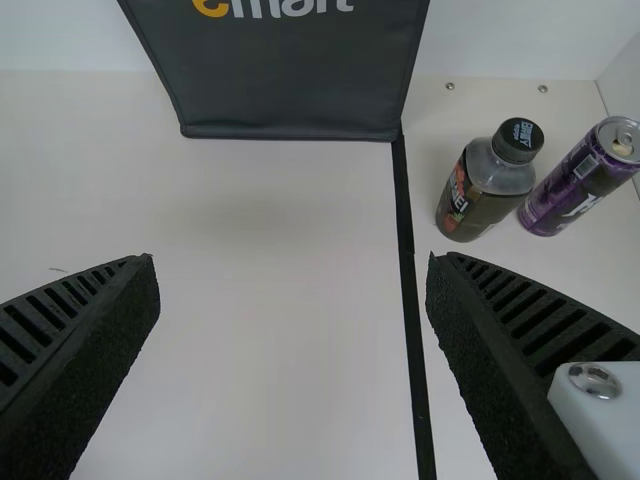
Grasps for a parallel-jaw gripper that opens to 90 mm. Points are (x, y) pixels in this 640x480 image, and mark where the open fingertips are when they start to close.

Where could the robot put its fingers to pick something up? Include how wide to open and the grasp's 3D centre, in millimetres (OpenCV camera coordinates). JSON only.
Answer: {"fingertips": [[486, 123], [537, 183]], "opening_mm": 78, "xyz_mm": [182, -84, 372]}

